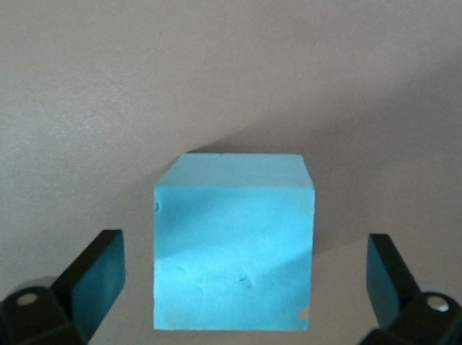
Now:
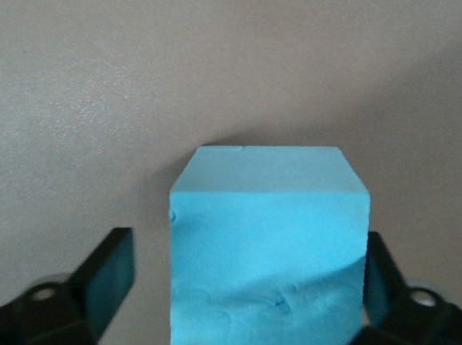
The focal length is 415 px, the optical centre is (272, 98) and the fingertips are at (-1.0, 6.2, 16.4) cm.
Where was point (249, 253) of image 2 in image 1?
[218, 238]
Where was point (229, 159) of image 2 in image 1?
[206, 163]
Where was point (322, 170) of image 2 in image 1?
[282, 172]
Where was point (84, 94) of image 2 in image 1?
[86, 108]
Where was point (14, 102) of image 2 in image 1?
[27, 115]
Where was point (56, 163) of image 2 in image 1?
[61, 167]
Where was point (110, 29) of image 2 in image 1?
[109, 54]
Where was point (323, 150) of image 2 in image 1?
[288, 157]
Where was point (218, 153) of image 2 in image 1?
[197, 159]
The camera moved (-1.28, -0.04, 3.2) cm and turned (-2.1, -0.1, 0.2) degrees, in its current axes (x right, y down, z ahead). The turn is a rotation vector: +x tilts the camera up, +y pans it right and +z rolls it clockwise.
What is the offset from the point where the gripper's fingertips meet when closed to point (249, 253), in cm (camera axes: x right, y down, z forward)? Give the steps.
Match in image 1: (218, 238)
Lens distortion: small
Corrected for the turn = (218, 238) rotated by (2.1, 0.1, -0.2) degrees = (220, 221)
Parallax in y = 221 − 253 = -32 px
Pixels from centre = 221 − 98 = 123 px
Depth = (focal length × move down − pixels from centre × move ahead) ÷ parallax = (415 × (-0.04) − 123 × 3.2) ÷ (-32) = (-16.6 − 393.6) ÷ (-32) = -410.2 ÷ (-32) = 12.8 cm
Right of the camera = (x − centre x) × depth ÷ focal length = (249 − 272) × 12.8 ÷ 415 = -0.7 cm
Down from the camera = (y − centre y) × depth ÷ focal length = (253 − 98) × 12.8 ÷ 415 = 4.8 cm
Offset = (right, down, depth) − fingertips = (-0.7, 4.8, 12.8) − (-1.0, 6.2, 16.4) = (0.3, -1.4, -3.6) cm
Between the fingers? maybe
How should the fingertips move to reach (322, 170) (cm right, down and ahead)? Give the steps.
Match in image 1: (282, 172)
Lens distortion: small
Corrected for the turn = (282, 172) rotated by (2.1, 0.1, -0.2) degrees = (283, 156)
Parallax in x = 283 − 322 = -39 px
Pixels from centre = 283 − 272 = 11 px
Depth = (focal length × move right − pixels from centre × move ahead) ÷ parallax = (415 × (-1.28) − 11 × 3.2) ÷ (-39) = (-531.2 − 35.2) ÷ (-39) = -566.4 ÷ (-39) = 14.5 cm
Right of the camera = (x − centre x) × depth ÷ focal length = (322 − 272) × 14.5 ÷ 415 = 1.7 cm
Down from the camera = (y − centre y) × depth ÷ focal length = (170 − 98) × 14.5 ÷ 415 = 2.5 cm
Offset = (right, down, depth) − fingertips = (1.7, 2.5, 14.5) − (-1.0, 6.2, 16.4) = (2.7, -3.7, -1.9) cm
Between the fingers? no
